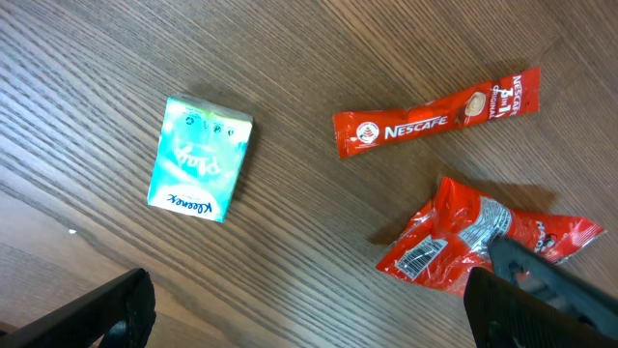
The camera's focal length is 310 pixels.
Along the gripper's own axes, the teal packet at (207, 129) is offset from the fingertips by 6.0 centimeters to the left, 1.5 centimeters up and 10.8 centimeters forward.
